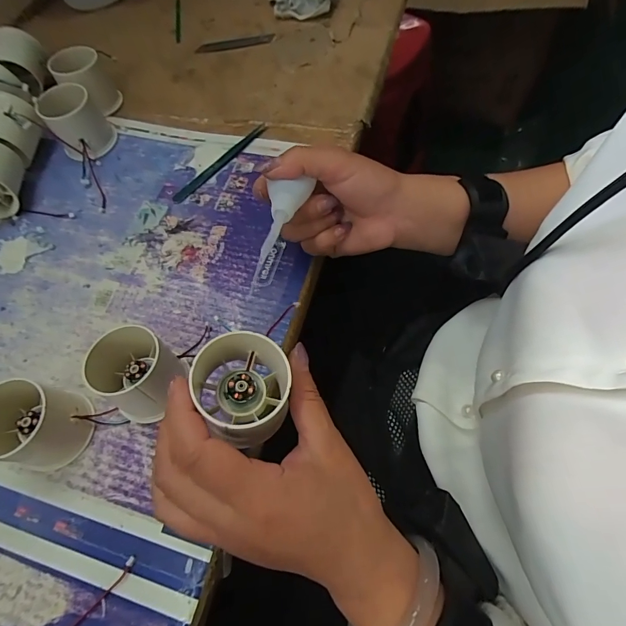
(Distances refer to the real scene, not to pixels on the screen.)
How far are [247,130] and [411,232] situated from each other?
0.23 metres

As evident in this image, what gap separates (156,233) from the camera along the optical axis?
0.36m

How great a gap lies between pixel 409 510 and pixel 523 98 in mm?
1581

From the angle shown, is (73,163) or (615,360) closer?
(615,360)

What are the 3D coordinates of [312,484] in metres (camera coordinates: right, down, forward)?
(0.000, 0.083, 0.187)

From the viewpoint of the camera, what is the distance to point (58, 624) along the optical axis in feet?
0.77

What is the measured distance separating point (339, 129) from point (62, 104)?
274 mm

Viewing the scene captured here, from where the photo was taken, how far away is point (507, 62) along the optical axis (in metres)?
1.21

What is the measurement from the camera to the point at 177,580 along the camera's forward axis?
0.782 ft

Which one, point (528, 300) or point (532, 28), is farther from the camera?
point (532, 28)

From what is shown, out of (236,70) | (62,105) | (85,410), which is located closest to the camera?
(85,410)

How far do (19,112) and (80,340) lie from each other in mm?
242

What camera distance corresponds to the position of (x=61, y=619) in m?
0.23

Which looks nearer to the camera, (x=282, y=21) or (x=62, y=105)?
(x=62, y=105)

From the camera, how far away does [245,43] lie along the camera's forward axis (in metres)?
0.49

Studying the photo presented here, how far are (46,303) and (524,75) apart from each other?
154.0 cm

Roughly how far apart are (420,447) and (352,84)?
38.5 cm

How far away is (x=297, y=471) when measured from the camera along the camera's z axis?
189mm

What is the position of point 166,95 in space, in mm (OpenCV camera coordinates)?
(-170, -252, 447)

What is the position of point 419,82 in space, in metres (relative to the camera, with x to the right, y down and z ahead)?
(0.246, -0.534, 0.892)

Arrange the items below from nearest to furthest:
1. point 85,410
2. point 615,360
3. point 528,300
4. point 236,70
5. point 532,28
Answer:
1. point 615,360
2. point 528,300
3. point 85,410
4. point 236,70
5. point 532,28

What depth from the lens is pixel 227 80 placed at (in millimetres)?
450

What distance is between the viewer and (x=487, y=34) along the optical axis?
3.588 ft
